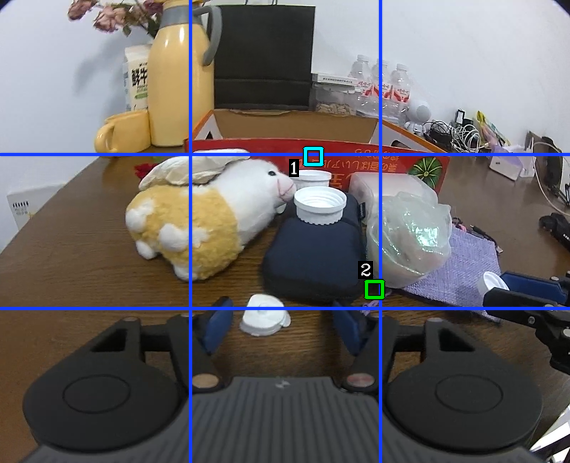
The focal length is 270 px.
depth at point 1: 27 cm
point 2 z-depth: 19 cm
